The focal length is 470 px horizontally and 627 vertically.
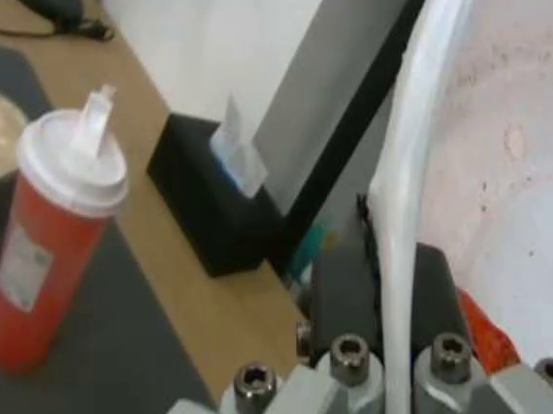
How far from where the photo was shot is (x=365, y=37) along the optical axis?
93.9 centimetres

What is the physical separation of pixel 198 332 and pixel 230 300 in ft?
0.32

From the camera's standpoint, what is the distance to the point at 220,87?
96.7 centimetres

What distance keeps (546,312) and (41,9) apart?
101.1 centimetres

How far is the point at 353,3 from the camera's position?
2.852 ft

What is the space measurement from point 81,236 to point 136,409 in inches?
8.42

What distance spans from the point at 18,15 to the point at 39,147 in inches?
24.55

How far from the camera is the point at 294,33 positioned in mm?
856

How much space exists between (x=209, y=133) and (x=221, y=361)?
31.7 cm

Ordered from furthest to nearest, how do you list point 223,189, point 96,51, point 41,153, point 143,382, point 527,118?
point 96,51 > point 223,189 > point 143,382 > point 41,153 > point 527,118

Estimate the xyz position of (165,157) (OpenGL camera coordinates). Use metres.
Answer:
(-0.184, 0.062, -0.822)

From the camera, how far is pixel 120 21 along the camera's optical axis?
1153mm

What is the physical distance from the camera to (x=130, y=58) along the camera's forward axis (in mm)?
1086

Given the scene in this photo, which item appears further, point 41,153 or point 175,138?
point 175,138

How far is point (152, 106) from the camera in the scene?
101.4 centimetres

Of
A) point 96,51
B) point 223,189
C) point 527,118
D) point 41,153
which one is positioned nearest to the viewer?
point 527,118

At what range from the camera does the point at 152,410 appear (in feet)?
1.91

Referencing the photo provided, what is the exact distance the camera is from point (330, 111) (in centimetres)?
101.2

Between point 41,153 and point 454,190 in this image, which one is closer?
point 454,190

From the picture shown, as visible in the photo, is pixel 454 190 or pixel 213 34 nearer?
pixel 454 190

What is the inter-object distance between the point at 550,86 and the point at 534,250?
49 millimetres

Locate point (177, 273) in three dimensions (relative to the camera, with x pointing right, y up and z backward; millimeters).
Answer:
(-152, -79, -752)

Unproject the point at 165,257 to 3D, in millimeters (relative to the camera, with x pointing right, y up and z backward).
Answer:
(-172, -60, -761)
